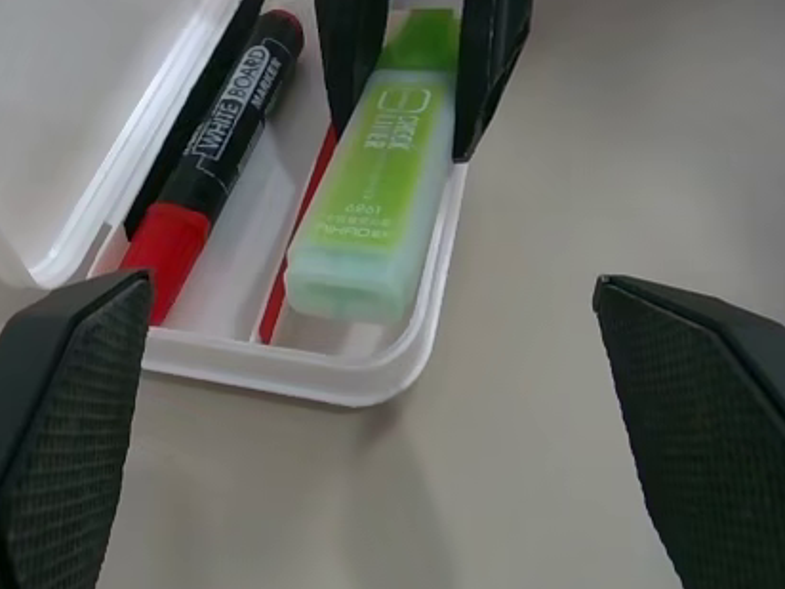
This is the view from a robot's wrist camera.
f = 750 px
- Not the length, the width: how wide is the lime-green highlighter? No need to be exact. Tell me briefly.
- 25 millimetres, roughly.
- Depth estimate for the lime-green highlighter, please. No need to be exact. Tell me briefly.
- Roughly 162 millimetres.
